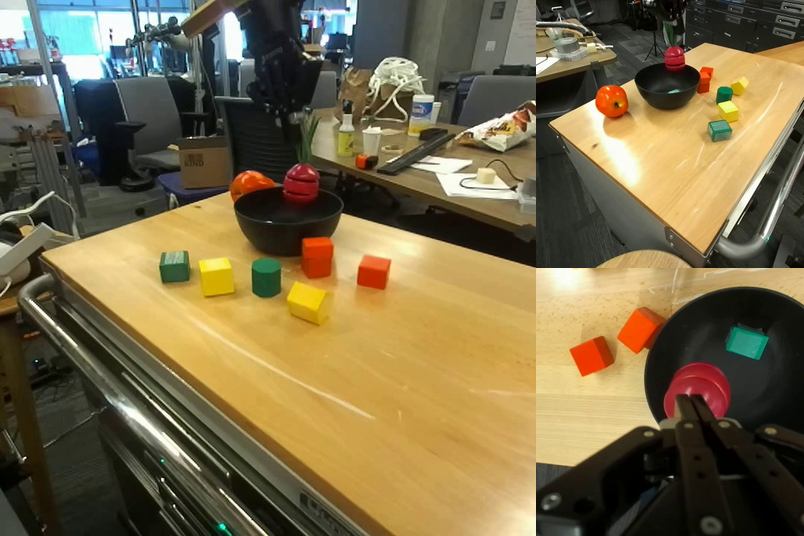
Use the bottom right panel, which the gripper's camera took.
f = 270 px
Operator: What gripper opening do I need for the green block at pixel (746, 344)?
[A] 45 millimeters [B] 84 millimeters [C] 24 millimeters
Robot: C
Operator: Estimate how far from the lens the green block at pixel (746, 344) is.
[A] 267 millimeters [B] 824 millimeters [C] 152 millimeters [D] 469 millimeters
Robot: A
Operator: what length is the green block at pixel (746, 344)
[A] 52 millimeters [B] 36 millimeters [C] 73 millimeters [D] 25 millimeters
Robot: B
